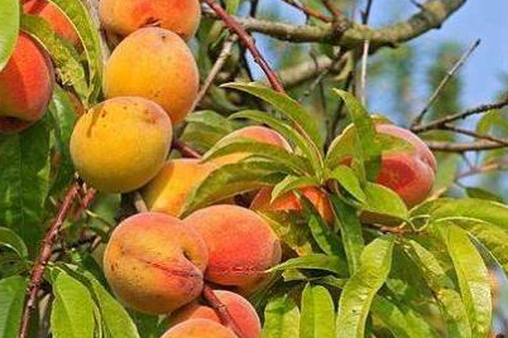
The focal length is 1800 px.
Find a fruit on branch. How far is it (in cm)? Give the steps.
Location: (154, 262)
Endpoints: (111, 236), (201, 290)
Size in the image = √((201 − 111)² + (290 − 236)²) = 105 px
Actual size ≈ 6.7 cm
Depth = focal length × actual size ÷ size in the image = 1800 × 6.7 ÷ 105 = 114.9 cm
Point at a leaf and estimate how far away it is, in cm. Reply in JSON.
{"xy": [360, 312], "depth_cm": 111.6}
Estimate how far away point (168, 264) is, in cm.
113.4
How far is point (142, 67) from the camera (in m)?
1.23
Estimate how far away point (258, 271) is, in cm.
117.1
